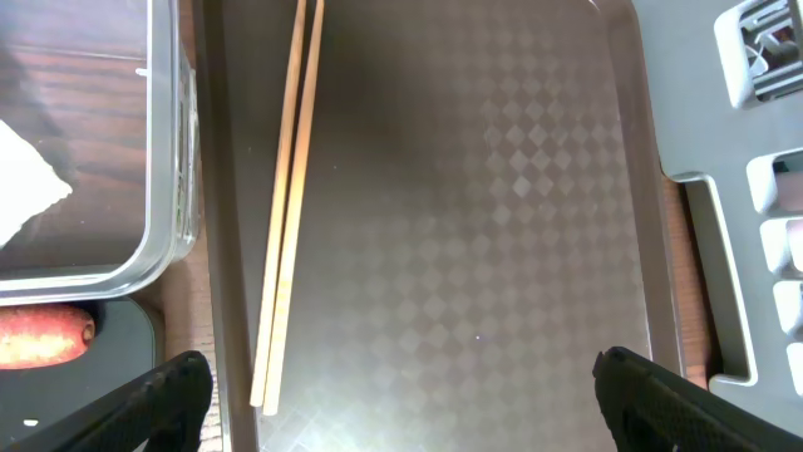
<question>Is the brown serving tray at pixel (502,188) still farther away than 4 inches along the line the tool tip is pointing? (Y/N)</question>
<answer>Y</answer>
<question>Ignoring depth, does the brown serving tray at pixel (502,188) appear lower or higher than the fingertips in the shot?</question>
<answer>higher</answer>
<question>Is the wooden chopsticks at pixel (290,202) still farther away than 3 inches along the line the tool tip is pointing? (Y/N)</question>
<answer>Y</answer>
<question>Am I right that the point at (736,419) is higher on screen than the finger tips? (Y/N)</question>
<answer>N</answer>
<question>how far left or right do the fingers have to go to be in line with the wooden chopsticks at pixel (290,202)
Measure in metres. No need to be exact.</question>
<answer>left by 0.06 metres</answer>
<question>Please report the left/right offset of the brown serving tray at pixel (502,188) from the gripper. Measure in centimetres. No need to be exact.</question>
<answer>right by 7 centimetres</answer>
